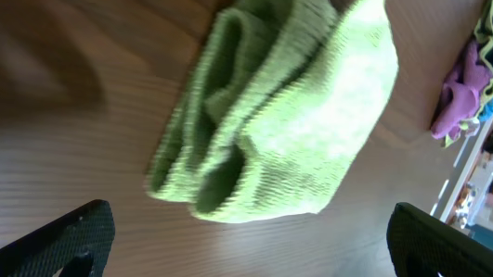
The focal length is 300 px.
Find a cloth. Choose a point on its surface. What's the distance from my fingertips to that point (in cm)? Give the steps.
Where the fingertips would meet: at (244, 217), depth ≈ 9.5 cm
Cloth: at (287, 110), depth ≈ 13.5 cm
Ahead = object depth - fingertip depth = 13.5 - 9.5 = 4.0 cm
Right of the fingertips ≈ 1.9 cm
Down from the fingertips ≈ -3.4 cm
Distance = √(ahead² + right² + down²) = √(4.0² + 1.9² + (-3.4)²) = 5.6 cm
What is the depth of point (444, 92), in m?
0.466
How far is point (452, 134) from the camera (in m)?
0.563
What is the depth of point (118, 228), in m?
0.147
